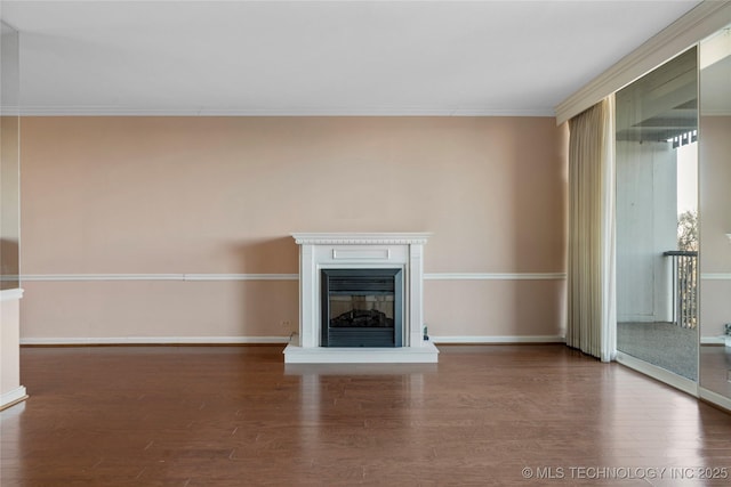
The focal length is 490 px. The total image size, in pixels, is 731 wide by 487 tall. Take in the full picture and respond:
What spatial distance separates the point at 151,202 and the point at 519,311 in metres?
4.43

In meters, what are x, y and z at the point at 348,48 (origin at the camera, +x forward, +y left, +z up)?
(3.82, 0.13, 1.53)

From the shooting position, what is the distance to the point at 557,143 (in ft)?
18.6

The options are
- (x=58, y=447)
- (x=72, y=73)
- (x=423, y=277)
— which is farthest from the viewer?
(x=423, y=277)

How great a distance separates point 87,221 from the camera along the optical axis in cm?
555

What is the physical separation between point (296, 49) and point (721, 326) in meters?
3.66

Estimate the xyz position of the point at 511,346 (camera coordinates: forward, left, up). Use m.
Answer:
(5.57, -1.66, -1.17)

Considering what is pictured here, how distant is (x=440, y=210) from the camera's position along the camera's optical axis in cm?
564

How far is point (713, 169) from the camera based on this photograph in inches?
134

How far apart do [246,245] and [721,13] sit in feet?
15.3

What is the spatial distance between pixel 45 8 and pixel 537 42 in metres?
3.44

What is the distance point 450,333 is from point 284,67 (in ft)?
11.1

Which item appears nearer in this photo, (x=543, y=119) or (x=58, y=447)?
(x=58, y=447)

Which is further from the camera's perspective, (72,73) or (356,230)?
(356,230)

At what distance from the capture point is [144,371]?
14.8 ft

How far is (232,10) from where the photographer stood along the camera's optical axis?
3207 mm

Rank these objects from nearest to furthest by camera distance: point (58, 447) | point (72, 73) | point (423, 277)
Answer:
point (58, 447), point (72, 73), point (423, 277)

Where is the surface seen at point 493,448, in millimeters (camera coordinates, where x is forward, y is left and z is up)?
(2775, -732, -1171)

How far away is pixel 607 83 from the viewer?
4.48 meters

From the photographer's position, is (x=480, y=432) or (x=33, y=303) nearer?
(x=480, y=432)

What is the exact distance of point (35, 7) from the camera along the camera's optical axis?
315cm

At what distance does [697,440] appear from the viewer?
2881mm

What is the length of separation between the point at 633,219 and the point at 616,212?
227 mm
